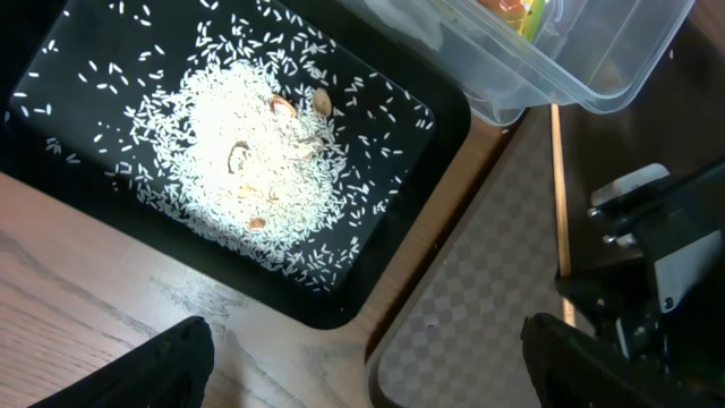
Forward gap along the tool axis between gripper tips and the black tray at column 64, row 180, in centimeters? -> 14.6
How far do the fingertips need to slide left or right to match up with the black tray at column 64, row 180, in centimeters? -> 19.4 to the left
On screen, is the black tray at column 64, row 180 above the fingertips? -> yes
